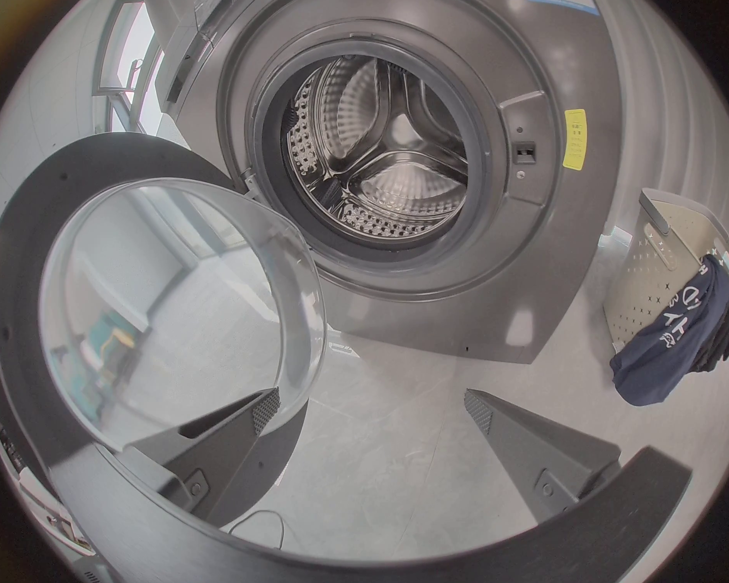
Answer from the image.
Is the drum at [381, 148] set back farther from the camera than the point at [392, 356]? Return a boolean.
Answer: False
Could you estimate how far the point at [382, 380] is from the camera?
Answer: 52.5 centimetres
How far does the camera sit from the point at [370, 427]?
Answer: 44.9 centimetres
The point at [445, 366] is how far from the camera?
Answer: 48.4 centimetres
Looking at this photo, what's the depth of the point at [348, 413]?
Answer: 49.4 centimetres
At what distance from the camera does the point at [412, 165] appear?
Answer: 44.3 centimetres
